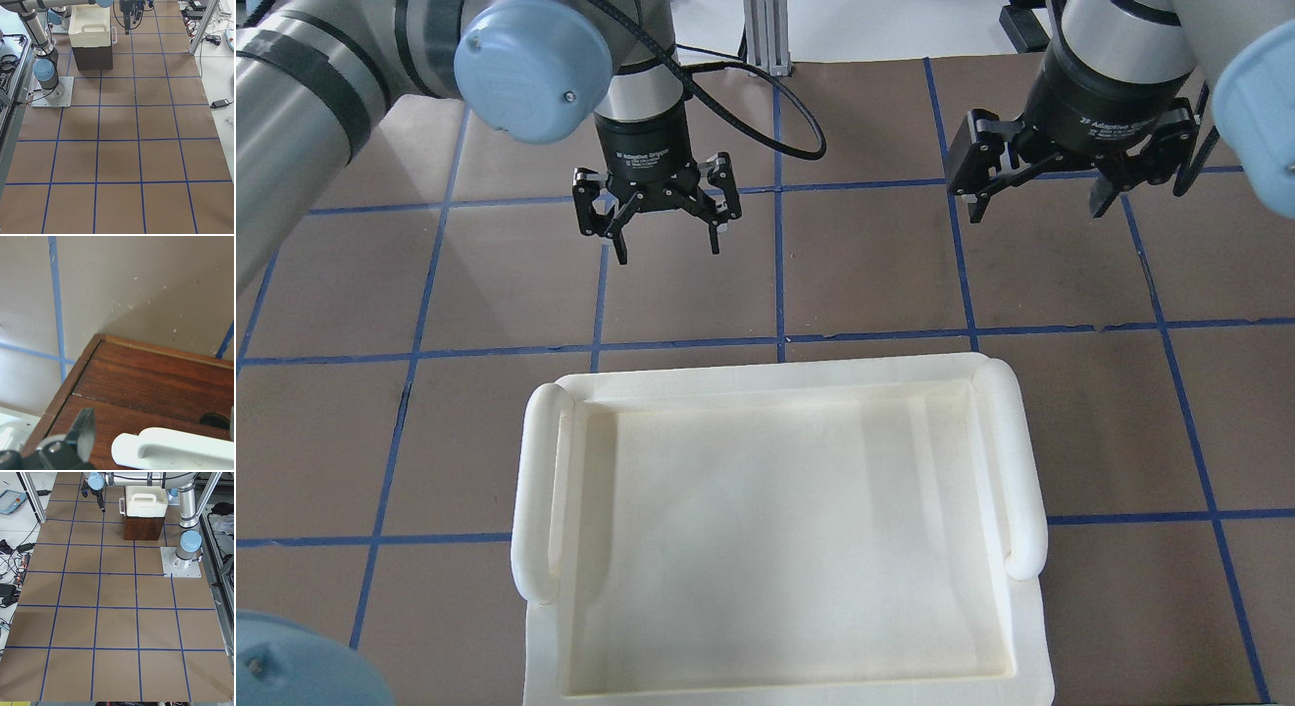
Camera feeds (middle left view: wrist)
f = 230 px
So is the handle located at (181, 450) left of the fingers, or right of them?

right

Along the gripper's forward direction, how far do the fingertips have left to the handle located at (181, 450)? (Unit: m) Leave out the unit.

0.014

